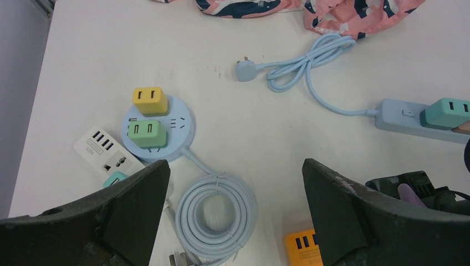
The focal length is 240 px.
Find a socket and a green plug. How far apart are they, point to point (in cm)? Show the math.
Socket: at (98, 148), depth ≈ 35.2 cm
Green plug: at (146, 131), depth ≈ 31.3 cm
Offset in the image plane ≈ 8.9 cm
Depth offset = 35.2 − 31.3 = 3.9 cm
Distance = √(offset in the image plane² + depth offset²) = √(8.9² + 3.9²) = 9.7 cm
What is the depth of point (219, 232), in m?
0.312
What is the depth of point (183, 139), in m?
0.356
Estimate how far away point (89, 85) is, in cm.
43.1
